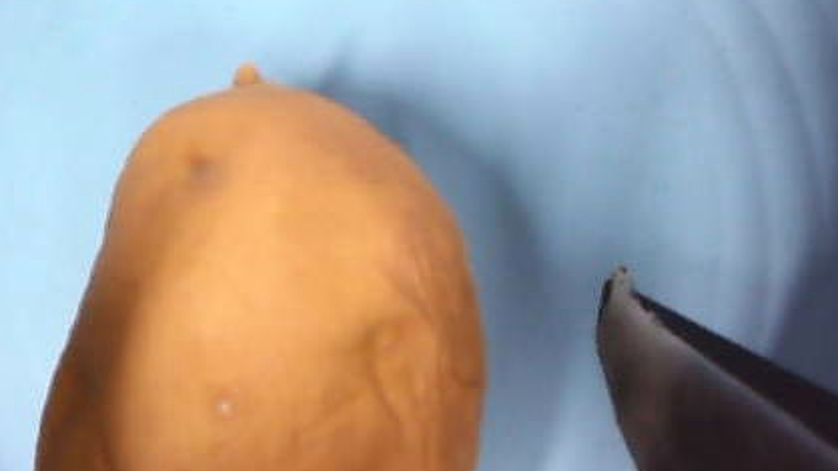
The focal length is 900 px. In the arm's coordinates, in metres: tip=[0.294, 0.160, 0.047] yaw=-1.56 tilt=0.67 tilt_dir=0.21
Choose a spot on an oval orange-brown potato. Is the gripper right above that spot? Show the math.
Oval orange-brown potato: at (271, 315)
Where the gripper would land: (285, 304)
Offset right in the picture ≈ 0.002 m
Offset up in the picture ≈ -0.003 m
Picture right, in the arm's axes = (cos(yaw), sin(yaw)) = (cos(-1.56), sin(-1.56)) = (0.011, -1.000)
Picture up, in the arm's axes = (-sin(yaw), cos(yaw)) = (1.000, 0.011)
Move = offset right × picture right + offset up × picture up = 0.002 × (0.011, -1.000) + (-0.003) × (1.000, 0.011) = (-0.003, -0.002) m
New position = tip + move = (0.294, 0.160) + (-0.003, -0.002) = (0.291, 0.158) m
Distance to move = √((-0.003)² + (-0.002)²) = 0.004 m
Lined up (within 0.02 m)? 0.004 < 0.02, so yes
